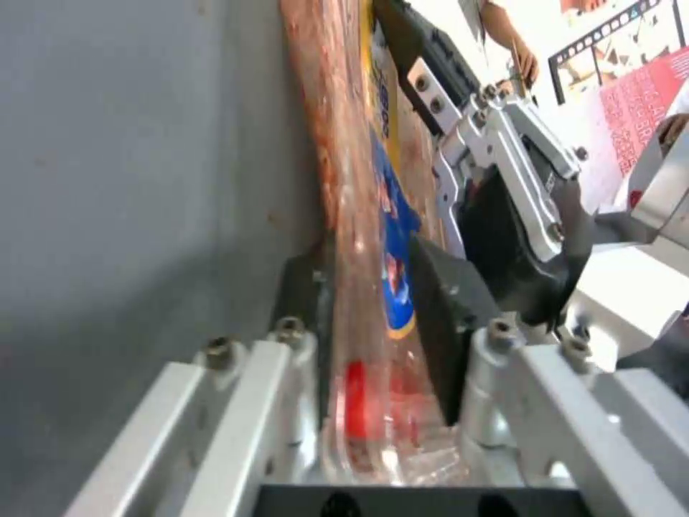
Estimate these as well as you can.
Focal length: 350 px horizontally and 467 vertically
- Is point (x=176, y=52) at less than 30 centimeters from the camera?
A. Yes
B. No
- A.
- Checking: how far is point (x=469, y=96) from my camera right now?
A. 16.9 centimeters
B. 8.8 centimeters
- A.
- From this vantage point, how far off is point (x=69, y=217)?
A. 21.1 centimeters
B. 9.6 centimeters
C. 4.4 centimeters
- B.
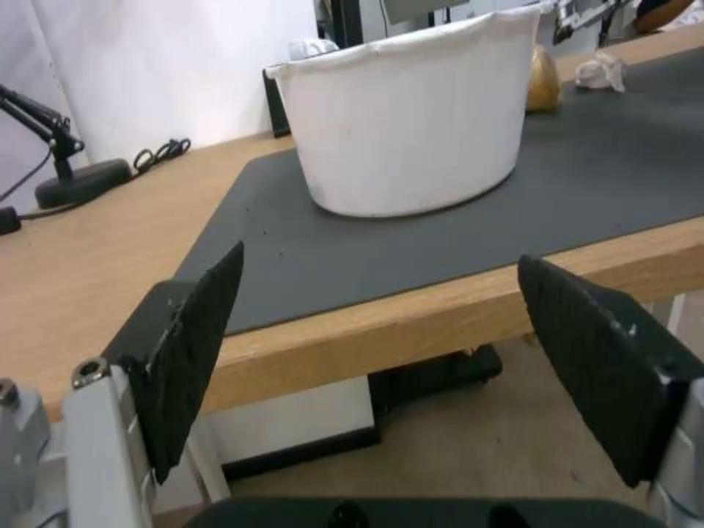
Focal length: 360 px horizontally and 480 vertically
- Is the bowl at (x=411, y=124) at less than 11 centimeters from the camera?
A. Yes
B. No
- B.
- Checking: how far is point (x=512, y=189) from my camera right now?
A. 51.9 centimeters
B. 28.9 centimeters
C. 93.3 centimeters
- B.
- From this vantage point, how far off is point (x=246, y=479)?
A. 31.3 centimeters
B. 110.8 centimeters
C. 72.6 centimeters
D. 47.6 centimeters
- B.
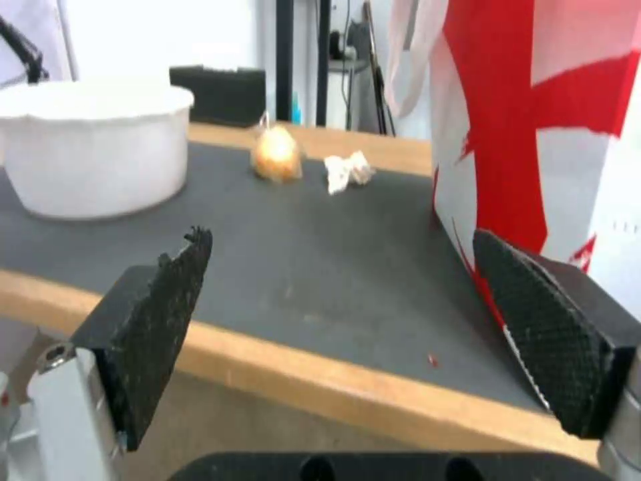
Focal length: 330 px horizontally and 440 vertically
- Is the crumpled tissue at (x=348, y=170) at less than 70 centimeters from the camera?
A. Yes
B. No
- A.
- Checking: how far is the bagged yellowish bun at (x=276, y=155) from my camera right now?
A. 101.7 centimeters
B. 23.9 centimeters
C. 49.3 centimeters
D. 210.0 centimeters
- C.
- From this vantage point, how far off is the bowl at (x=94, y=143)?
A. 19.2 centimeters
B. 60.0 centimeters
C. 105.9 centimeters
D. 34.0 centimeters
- D.
